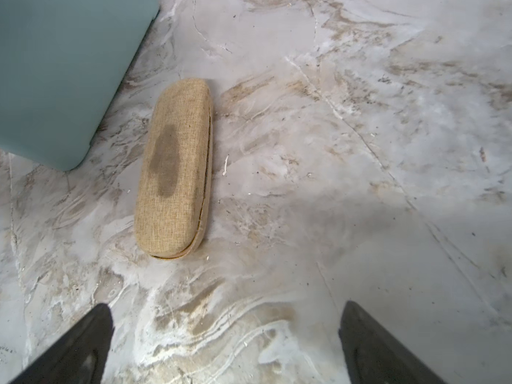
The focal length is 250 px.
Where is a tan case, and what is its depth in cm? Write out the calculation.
Location: (176, 173)
Edges: (166, 258), (187, 79)
Size in the image = sqrt((187 - 166)^2 + (258 - 79)^2) = 180 px
Physical size: about 15.4 cm
Distance from the camera = focal length * physical size / size in the image = 250 * 15.4 / 180 = 21.4 cm
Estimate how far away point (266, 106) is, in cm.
23.0
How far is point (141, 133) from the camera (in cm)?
28.4
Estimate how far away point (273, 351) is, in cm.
16.1
